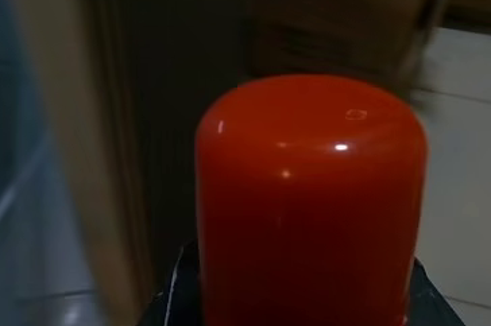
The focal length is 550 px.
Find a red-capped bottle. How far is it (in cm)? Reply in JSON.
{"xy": [310, 162], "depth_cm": 5.7}
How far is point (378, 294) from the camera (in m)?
0.062
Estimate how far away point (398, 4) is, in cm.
103.8
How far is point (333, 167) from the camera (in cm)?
5.7
